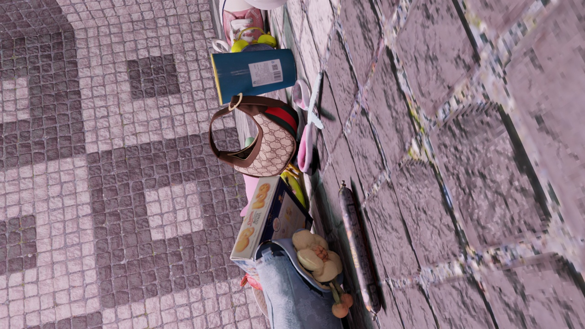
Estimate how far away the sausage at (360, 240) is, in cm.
46.0
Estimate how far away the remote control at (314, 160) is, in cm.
67.9
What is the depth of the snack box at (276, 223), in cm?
67.0
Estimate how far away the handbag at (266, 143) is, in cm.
67.1
